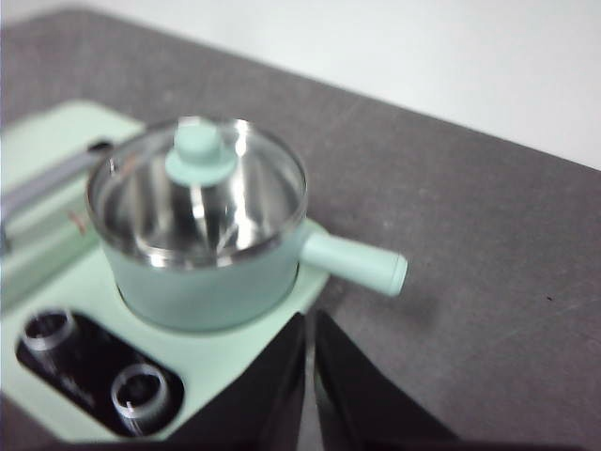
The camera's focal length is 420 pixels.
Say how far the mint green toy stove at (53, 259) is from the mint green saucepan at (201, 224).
Between the mint green toy stove at (53, 259) and the mint green saucepan at (201, 224), the distance is 12.4 cm.
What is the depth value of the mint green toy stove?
Seen from the camera, the mint green toy stove lies at a depth of 33.9 cm.
